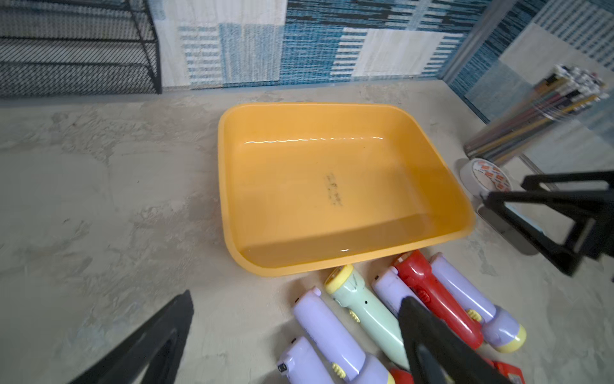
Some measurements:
Q: Left/right offset of the yellow tray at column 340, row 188 with respect to the end effector in cm?
A: 7.2 right
Q: The yellow tray — how far ahead of the fingertips along the approach axis in cm?
A: 26.5
